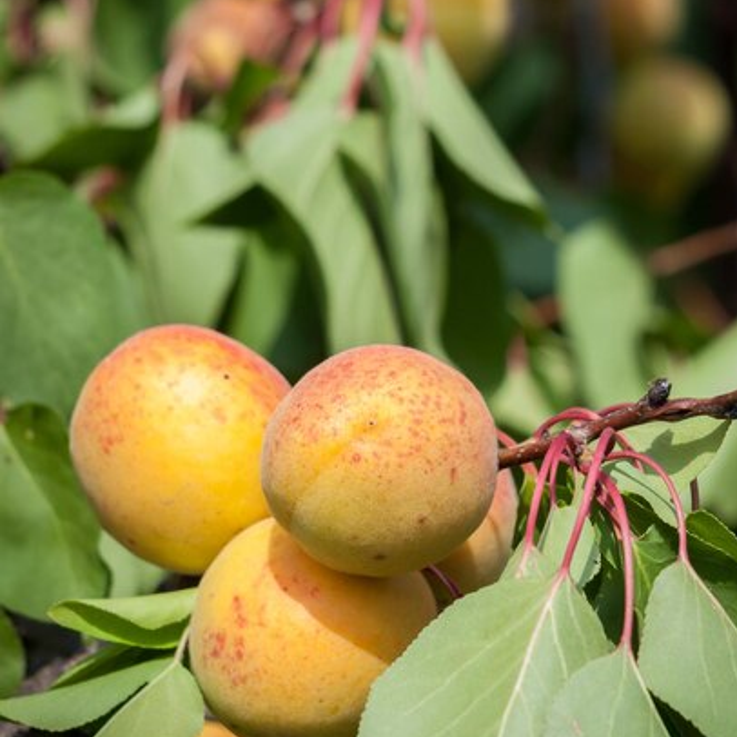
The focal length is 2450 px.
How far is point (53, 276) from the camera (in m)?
0.64
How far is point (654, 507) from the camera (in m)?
0.49
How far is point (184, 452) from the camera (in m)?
0.51
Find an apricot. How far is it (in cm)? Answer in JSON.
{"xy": [175, 442], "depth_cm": 50.5}
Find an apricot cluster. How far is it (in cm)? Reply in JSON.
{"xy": [293, 510], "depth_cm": 47.2}
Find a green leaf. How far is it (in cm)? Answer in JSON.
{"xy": [480, 734], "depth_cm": 46.2}
